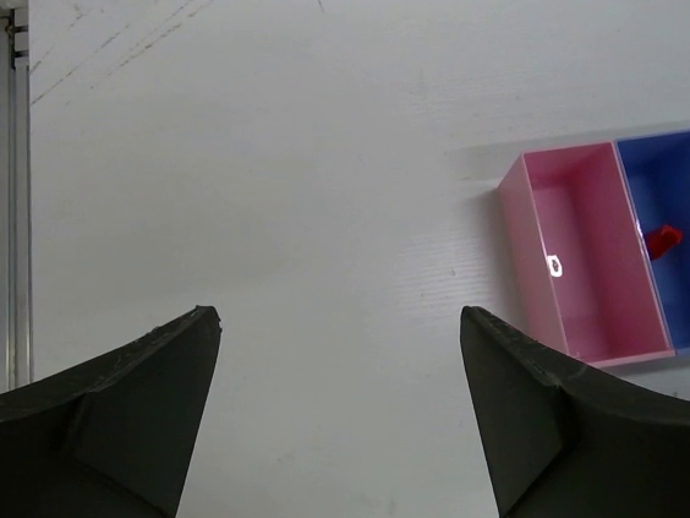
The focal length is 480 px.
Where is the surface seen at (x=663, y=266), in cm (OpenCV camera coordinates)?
(27.8, 0.6, 40.7)

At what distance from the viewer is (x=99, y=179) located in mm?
447

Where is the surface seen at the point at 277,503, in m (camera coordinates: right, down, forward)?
(-0.054, 0.194, 0.377)

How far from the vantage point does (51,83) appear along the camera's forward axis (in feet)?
1.547

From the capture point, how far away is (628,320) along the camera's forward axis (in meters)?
0.368

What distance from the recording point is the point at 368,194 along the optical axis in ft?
1.428

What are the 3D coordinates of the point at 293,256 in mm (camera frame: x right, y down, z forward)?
(-46, -2, 424)

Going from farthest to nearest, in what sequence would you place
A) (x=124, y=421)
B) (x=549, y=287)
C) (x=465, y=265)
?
1. (x=465, y=265)
2. (x=549, y=287)
3. (x=124, y=421)

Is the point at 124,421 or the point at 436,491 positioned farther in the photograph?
the point at 436,491

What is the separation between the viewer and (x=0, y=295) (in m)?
0.451

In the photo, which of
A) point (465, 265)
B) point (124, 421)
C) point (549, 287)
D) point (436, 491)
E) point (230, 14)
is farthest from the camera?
point (230, 14)

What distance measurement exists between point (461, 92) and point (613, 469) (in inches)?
17.49

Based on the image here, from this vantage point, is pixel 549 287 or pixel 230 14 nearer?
pixel 549 287

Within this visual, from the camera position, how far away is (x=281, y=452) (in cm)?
38.6

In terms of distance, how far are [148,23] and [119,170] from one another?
0.521 feet

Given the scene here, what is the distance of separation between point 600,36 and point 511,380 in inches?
19.38

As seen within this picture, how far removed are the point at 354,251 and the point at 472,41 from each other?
244mm

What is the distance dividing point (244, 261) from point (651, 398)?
0.376 m

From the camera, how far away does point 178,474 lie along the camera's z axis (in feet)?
0.389

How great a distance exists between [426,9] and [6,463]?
0.516 meters

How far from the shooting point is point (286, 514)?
374 millimetres

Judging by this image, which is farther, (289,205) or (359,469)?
(289,205)

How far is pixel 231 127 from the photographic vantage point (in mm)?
455
